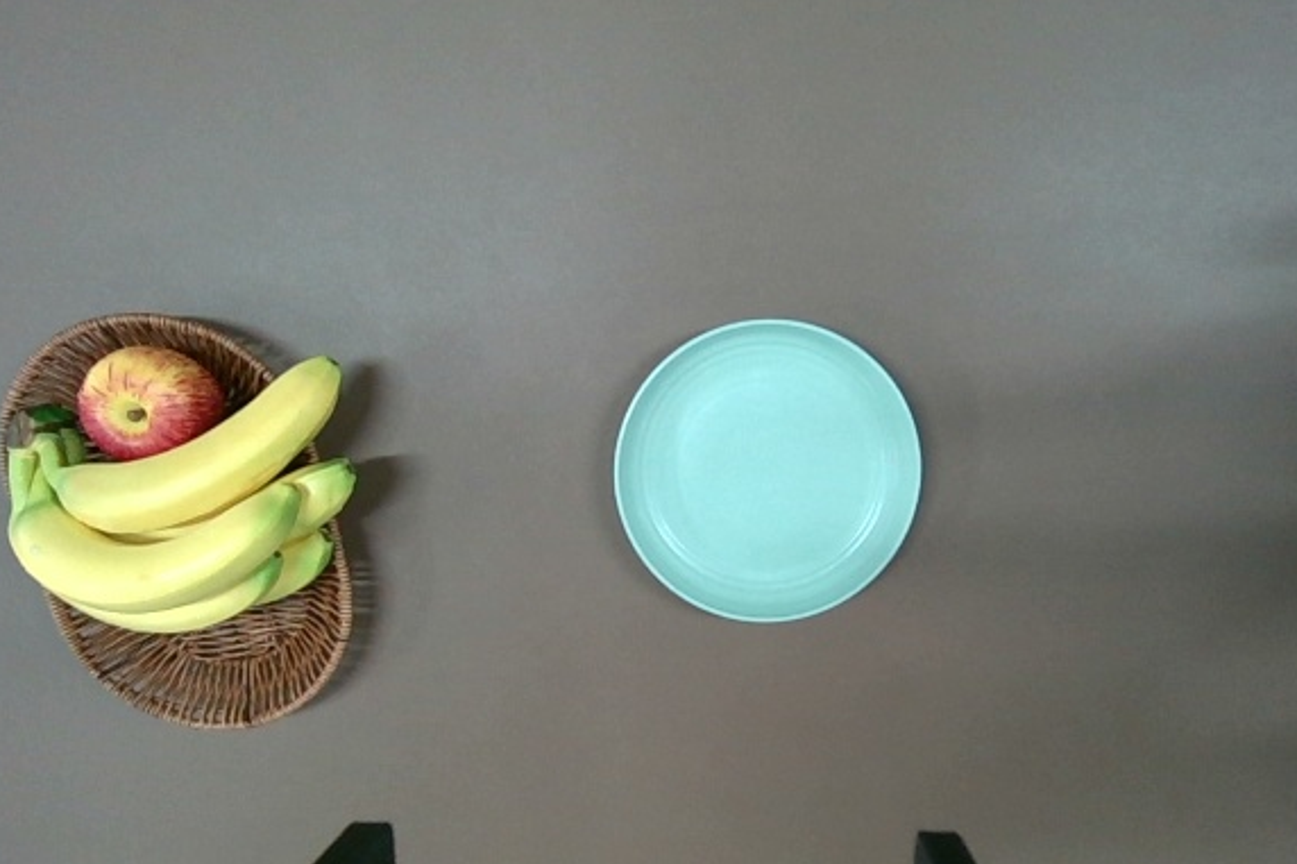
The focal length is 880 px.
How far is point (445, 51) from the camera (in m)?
0.530
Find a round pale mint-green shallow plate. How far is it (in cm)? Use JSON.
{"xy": [767, 452], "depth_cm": 58.9}
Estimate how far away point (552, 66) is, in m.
0.532
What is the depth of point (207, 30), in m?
0.526
